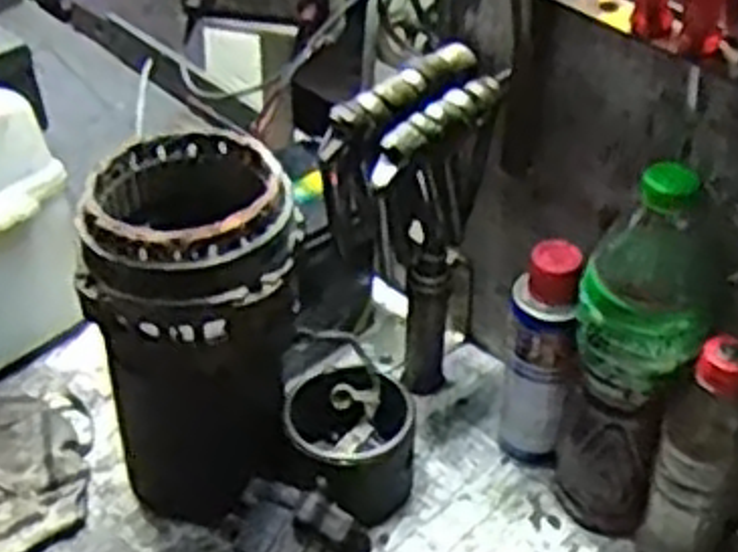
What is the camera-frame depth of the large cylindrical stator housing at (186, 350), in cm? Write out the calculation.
Edges: (191, 131), (191, 523)
True size across the line of sight: about 25.3 cm
Size in pixels = 523 - 131 = 392 px
Focal length: about 1160 px
Depth = focal length * true size / size in pixels = 1160 * 25.3 / 392 = 74.9 cm
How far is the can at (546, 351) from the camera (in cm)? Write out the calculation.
Edges: (550, 239), (528, 463)
True size across the line of sight: about 15.2 cm
Size in pixels = sqrt((550 - 528)^2 + (463 - 239)^2) = 225 px
Depth = focal length * true size / size in pixels = 1160 * 15.2 / 225 = 78.4 cm
